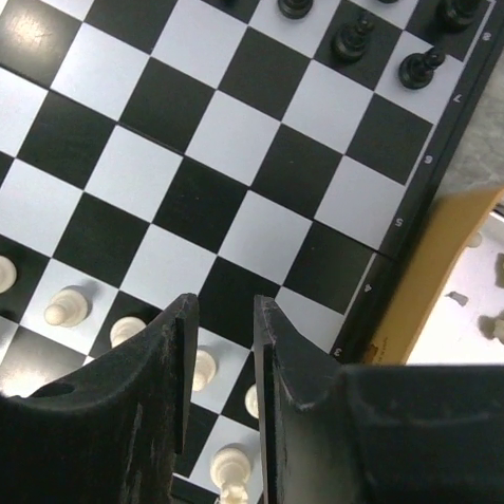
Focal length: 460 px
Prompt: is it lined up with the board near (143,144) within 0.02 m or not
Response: no

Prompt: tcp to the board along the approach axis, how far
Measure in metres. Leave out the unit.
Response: 0.079

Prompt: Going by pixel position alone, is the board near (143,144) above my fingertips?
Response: yes

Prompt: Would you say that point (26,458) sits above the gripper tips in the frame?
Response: no

